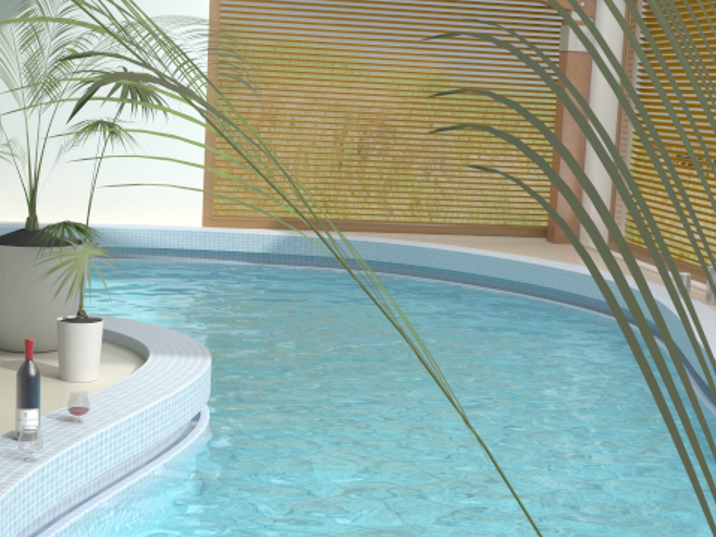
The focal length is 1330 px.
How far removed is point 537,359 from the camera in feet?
31.9

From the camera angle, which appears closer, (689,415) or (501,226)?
(689,415)

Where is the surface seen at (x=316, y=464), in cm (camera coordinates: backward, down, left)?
(-674, 100, 21)

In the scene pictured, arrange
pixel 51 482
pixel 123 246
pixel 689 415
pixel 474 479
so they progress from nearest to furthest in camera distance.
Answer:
pixel 51 482, pixel 474 479, pixel 689 415, pixel 123 246

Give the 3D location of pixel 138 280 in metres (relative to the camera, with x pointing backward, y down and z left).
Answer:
(-12.59, 0.11, 2.07)

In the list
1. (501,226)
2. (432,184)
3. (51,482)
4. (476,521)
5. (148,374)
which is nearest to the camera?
(51,482)

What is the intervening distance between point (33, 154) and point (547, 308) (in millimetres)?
5943

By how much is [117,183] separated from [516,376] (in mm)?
6847

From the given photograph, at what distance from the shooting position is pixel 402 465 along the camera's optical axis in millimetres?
6784

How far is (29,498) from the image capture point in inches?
206

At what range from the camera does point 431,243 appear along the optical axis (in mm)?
14655

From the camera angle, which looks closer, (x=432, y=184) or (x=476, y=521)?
(x=476, y=521)

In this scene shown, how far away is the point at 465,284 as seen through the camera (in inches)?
525

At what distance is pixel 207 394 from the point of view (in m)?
7.36

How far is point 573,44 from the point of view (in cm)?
1489

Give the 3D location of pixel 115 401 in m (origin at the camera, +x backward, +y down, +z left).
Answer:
(-6.45, 0.65, 1.17)

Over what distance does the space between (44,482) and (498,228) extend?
10.7m

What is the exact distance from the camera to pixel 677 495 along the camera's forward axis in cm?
649

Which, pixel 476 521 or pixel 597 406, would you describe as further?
pixel 597 406

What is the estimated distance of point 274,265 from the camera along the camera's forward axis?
14.1 m

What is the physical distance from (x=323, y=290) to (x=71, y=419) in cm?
653

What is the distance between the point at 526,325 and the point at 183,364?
449cm

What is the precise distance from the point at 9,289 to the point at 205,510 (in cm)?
239
